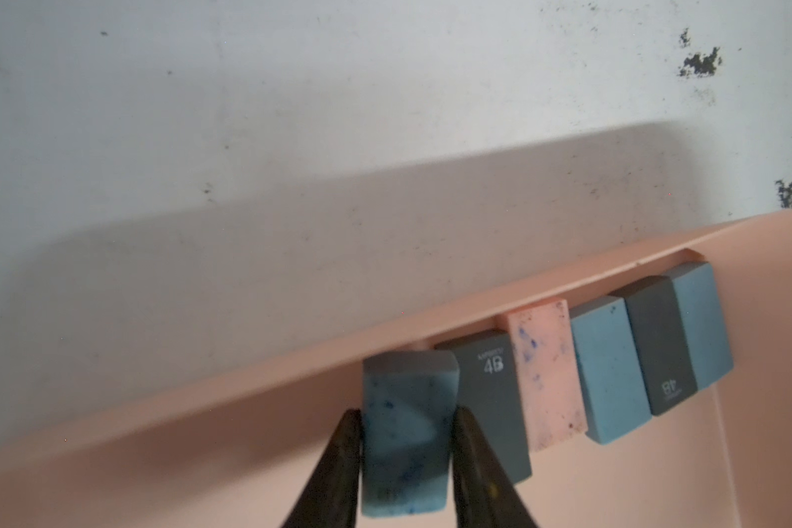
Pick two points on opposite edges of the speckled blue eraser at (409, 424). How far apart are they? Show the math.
Physical size ~ 4.2 cm
Opposite edges: (409, 514), (410, 351)
Size in the image = sqrt((410 - 409)**2 + (514 - 351)**2) = 163 px
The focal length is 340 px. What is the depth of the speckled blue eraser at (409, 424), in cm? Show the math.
Depth = focal length * physical size / size in the image = 340 * 4.2 / 163 = 8.8 cm
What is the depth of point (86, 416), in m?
0.087
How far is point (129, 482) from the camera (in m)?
0.089
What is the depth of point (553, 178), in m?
0.131
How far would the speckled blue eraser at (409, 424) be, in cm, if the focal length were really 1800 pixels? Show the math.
Depth = focal length * physical size / size in the image = 1800 * 4.2 / 163 = 46.4 cm
